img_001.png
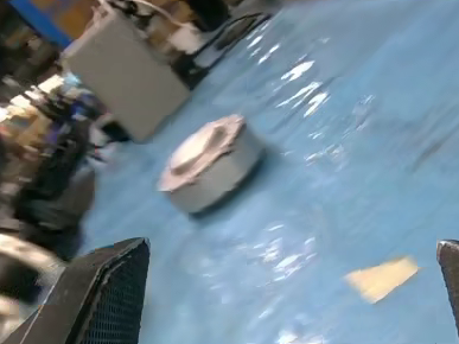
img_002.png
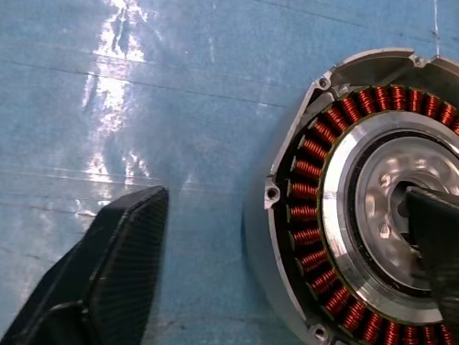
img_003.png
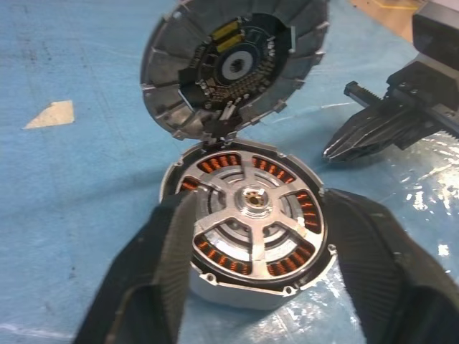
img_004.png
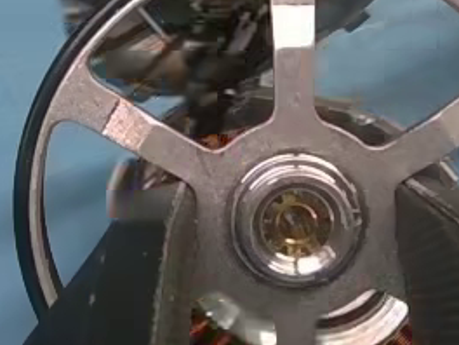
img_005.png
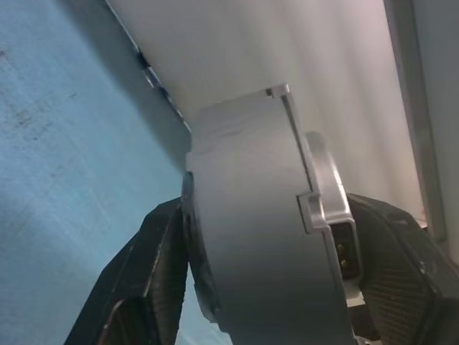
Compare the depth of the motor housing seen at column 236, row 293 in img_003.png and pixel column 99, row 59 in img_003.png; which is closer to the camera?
The motor housing seen at column 236, row 293 in img_003.png.
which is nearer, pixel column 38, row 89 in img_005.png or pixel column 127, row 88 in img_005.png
Pixel column 38, row 89 in img_005.png.
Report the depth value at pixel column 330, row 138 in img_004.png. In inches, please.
3.7 inches.
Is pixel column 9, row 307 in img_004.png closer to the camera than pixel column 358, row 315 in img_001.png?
Yes.
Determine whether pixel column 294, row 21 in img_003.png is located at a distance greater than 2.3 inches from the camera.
Yes.
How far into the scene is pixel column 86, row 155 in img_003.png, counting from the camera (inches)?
6.9 inches.
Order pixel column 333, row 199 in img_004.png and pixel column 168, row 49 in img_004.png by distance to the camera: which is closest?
Pixel column 333, row 199 in img_004.png.
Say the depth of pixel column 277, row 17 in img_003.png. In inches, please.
4.6 inches.
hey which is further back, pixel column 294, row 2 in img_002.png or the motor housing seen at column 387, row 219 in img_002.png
Pixel column 294, row 2 in img_002.png.
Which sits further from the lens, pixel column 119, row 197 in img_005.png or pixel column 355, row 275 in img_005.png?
Pixel column 119, row 197 in img_005.png.
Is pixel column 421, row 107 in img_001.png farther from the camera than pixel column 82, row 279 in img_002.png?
Yes.
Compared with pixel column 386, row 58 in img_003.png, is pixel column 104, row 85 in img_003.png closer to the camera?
Yes.
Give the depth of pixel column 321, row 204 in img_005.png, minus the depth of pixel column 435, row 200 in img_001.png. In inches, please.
-5.9 inches.
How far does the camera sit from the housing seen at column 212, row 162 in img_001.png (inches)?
14.3 inches.
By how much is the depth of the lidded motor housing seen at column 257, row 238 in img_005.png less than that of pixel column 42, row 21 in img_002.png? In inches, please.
1.6 inches.
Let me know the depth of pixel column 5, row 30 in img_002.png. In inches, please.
4.3 inches.
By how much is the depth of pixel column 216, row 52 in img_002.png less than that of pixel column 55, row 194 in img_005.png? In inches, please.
2.7 inches.
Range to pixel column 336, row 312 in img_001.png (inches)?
8.3 inches.
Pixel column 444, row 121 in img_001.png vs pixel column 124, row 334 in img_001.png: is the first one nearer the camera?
No.
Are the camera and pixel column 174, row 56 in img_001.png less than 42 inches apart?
Yes.
